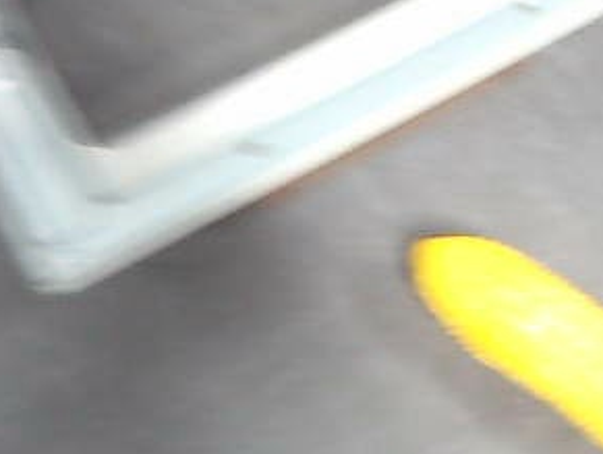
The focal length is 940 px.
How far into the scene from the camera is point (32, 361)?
0.367 meters

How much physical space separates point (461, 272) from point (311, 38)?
0.433 feet

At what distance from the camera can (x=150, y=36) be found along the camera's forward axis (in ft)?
1.369

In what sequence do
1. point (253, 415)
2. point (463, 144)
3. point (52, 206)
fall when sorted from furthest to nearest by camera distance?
point (463, 144)
point (253, 415)
point (52, 206)

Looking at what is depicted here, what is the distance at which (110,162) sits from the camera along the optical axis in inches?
13.45

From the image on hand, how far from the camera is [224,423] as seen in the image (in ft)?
1.168

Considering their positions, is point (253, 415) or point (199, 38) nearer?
point (253, 415)

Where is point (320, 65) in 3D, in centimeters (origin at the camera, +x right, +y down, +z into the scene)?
(0.7, -5.9, 35.5)

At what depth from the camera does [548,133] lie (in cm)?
39.8

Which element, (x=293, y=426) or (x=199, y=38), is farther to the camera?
(x=199, y=38)

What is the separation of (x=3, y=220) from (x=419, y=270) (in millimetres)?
163

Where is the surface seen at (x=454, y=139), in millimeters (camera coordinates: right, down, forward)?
(65, -37, 397)

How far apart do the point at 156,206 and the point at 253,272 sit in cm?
5.9

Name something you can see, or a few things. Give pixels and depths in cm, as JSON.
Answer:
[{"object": "open door", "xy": [380, 81], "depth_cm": 35.0}]

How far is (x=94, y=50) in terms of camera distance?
415 millimetres

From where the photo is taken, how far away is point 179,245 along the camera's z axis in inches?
15.06

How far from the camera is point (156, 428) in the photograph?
1.169 feet

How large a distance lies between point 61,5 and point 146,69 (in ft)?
0.152
